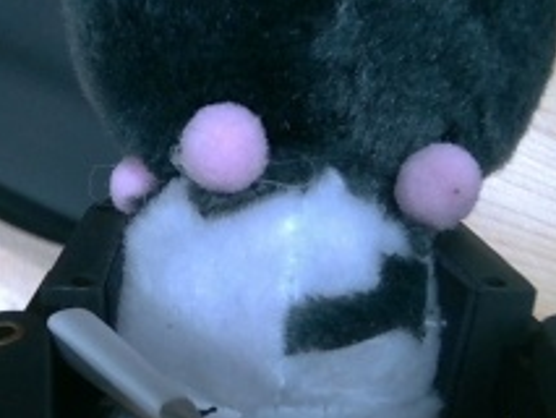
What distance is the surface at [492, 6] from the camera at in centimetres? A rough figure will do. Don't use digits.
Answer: Seven centimetres
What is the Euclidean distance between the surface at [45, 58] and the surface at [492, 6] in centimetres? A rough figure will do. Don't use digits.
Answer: Twenty centimetres
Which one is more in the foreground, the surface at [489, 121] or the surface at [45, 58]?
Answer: The surface at [489, 121]
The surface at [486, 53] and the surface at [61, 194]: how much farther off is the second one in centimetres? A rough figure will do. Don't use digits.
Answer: Fifteen centimetres
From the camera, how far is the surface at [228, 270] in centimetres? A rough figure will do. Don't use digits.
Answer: Seven centimetres
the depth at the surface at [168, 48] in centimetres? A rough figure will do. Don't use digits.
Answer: Seven centimetres
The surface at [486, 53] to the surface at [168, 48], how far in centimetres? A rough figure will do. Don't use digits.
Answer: Four centimetres
